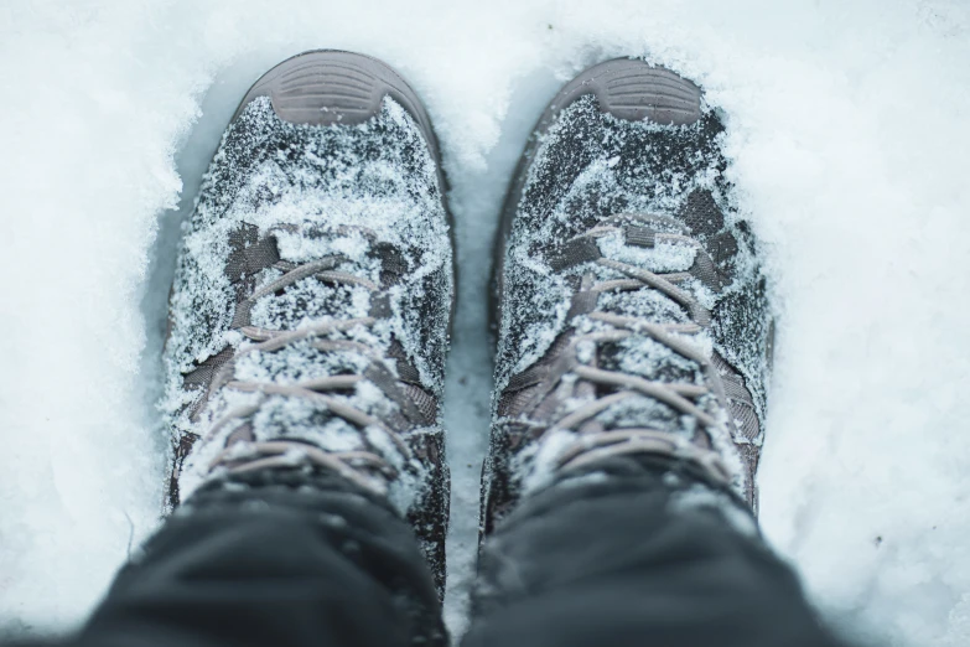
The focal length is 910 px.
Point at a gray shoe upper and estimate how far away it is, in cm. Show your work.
Position in the image: (316, 294)
Endpoints: (312, 469), (323, 52)
Size in pixels = √((323 - 312)² + (469 - 52)²) = 417 px
Physical size ≈ 16.5 cm
Depth = focal length × physical size / size in pixels = 910 × 16.5 / 417 = 36.0 cm
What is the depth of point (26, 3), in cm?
38.1
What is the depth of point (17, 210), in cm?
38.4
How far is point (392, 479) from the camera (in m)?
0.314
